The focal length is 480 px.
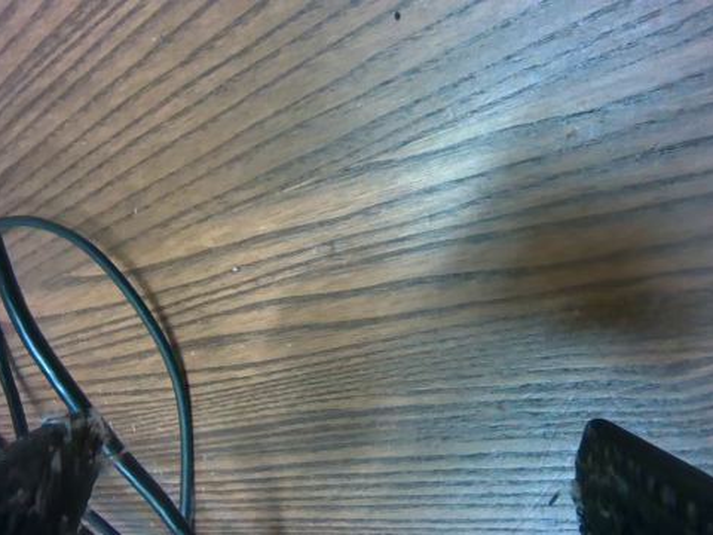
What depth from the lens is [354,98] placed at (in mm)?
138

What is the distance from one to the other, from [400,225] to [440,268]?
0.017 m

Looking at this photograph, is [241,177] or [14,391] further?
[14,391]

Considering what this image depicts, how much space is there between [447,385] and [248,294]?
0.071 metres

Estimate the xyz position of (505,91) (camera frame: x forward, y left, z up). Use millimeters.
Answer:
(124, -38, 45)

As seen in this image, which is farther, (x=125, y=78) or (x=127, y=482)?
(x=127, y=482)

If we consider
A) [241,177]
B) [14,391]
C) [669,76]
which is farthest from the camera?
[14,391]

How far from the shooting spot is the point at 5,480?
0.226ft

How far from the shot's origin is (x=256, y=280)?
0.525 feet

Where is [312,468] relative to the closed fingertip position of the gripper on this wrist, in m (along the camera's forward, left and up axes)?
(0.069, 0.013, -0.034)

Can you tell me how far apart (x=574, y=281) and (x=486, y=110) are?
0.164 feet

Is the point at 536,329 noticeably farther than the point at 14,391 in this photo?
No

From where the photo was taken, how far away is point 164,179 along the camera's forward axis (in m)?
0.167

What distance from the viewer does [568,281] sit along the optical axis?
0.126m

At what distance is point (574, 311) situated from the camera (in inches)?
4.97

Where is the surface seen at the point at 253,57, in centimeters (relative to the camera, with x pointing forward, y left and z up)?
(14.8, 3.2, 6.5)

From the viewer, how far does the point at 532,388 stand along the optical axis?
0.437ft

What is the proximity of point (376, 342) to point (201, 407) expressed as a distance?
7.6 cm

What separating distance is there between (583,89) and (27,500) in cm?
14.0

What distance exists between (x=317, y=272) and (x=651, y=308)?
0.299 feet

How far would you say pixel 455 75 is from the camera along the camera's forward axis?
0.419 ft

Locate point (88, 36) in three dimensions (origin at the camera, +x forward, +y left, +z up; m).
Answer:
(0.170, 0.097, 0.083)

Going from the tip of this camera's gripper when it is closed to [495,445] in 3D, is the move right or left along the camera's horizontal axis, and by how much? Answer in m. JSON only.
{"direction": "right", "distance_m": 0.042}

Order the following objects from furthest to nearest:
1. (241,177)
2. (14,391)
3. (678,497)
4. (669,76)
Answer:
(14,391) → (241,177) → (669,76) → (678,497)

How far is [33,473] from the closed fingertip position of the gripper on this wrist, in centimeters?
5.3

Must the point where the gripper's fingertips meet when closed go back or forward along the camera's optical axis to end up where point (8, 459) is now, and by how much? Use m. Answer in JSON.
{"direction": "back", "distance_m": 0.024}

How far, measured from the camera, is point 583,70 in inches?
4.60
